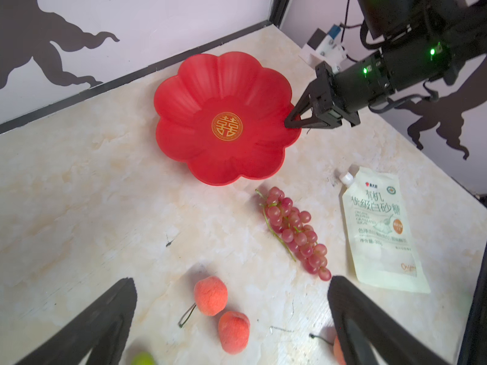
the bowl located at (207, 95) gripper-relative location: Left: 4.0 centimetres / up: 3.6 centimetres / forward: 37.2 centimetres.
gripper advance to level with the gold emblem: 33.4 centimetres.
